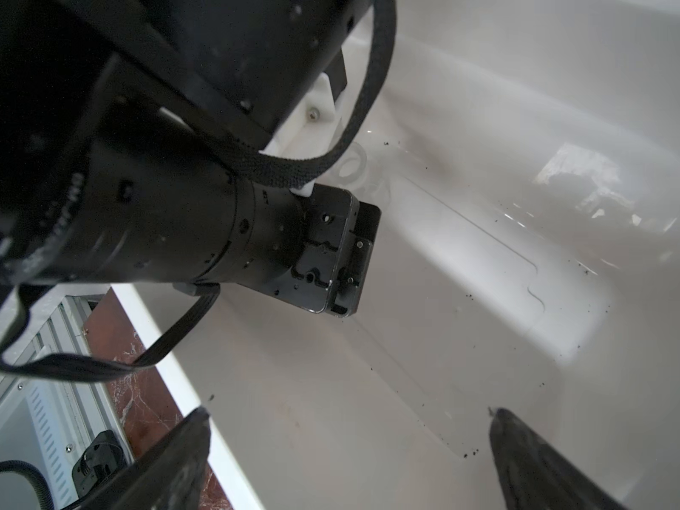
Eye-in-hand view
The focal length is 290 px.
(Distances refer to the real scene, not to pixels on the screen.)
pixel (203, 378) / pixel (209, 188) distance:
9 cm
depth of pixel (193, 437):
8 cm
closest to lens, pixel (209, 188) or pixel (409, 270):
Pixel (209, 188)
pixel (203, 378) depth estimate:
14 cm
pixel (406, 177) depth:
30 cm
closer: pixel (642, 140) or pixel (448, 367):
Pixel (642, 140)
pixel (448, 367) ↔ pixel (642, 140) distance:
19 cm
